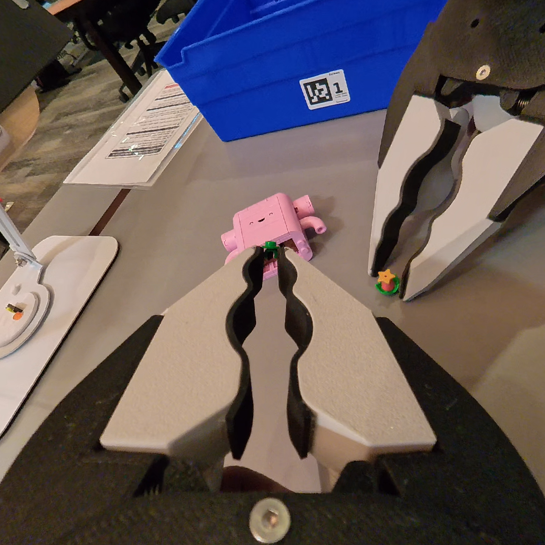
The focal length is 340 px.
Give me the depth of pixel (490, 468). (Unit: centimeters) 5.9 cm
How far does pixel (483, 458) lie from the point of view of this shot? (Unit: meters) 0.060 m
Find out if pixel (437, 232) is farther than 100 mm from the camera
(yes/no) yes
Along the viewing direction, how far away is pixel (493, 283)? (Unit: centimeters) 19.1 cm
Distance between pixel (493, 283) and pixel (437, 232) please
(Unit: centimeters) 5.0 cm
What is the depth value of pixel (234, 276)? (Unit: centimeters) 11.4 cm
